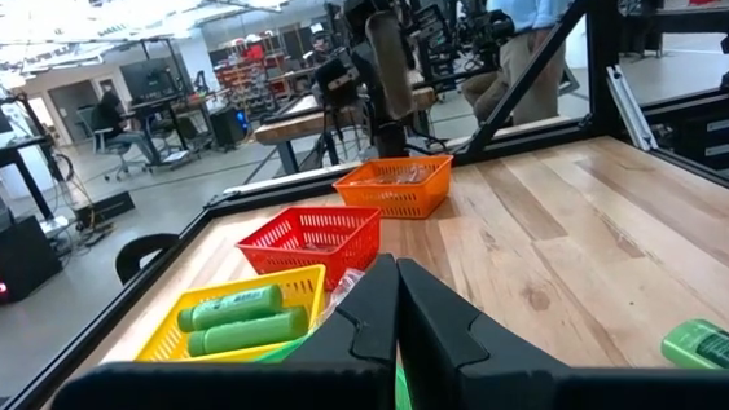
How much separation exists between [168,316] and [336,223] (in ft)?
0.809

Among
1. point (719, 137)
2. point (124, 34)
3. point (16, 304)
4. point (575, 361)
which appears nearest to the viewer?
point (575, 361)

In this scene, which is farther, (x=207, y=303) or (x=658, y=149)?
(x=658, y=149)

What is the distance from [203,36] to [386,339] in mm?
5417

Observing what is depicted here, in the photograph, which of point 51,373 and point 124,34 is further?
point 124,34

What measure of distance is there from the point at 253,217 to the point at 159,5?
186.74 inches

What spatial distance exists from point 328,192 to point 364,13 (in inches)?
14.31

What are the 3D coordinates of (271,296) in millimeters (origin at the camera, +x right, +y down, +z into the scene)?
(-89, 87, 395)

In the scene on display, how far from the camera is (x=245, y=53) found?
185.34 inches

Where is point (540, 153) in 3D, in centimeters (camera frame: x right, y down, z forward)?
(31.3, -9.2, 75.1)

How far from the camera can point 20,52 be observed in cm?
418.4

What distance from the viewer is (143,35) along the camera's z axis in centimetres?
454.9

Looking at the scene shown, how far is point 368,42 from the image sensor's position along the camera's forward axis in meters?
0.572

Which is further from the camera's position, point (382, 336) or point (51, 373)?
point (51, 373)

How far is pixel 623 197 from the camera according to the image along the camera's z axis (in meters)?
0.522

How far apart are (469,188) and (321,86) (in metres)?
0.284

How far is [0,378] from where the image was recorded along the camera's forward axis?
2.140m

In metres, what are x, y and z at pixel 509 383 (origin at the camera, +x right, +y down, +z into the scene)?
(0.015, 0.019, 0.044)

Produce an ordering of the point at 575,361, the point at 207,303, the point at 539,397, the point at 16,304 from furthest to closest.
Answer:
the point at 16,304 → the point at 207,303 → the point at 575,361 → the point at 539,397

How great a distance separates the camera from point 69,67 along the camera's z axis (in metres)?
4.437

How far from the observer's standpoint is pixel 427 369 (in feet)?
0.239

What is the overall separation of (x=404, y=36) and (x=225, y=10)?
15.870 feet

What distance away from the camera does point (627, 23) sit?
764 millimetres
